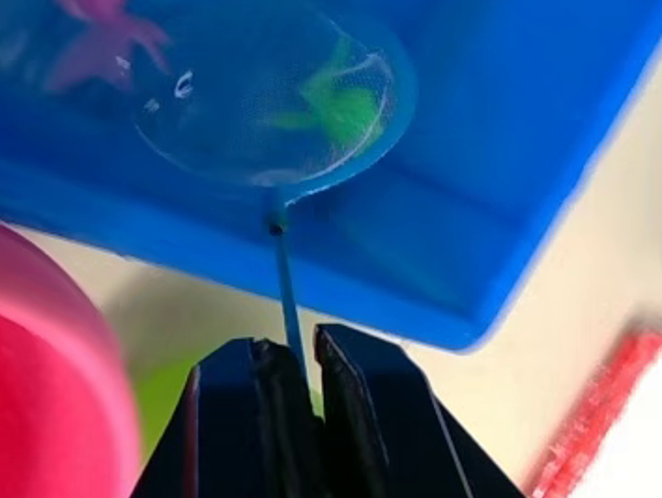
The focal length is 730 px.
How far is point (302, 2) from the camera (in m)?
0.18
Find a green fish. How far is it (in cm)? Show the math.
Pixel: (345, 113)
Opposite edges: (307, 80), (375, 142)
Size in the image = √((375 − 307)² + (142 − 80)²) = 92 px
True size ≈ 2.3 cm
Depth = focal length × true size / size in the image = 730 × 2.3 / 92 = 18.2 cm
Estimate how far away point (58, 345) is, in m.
0.11
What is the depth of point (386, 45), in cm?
18.7
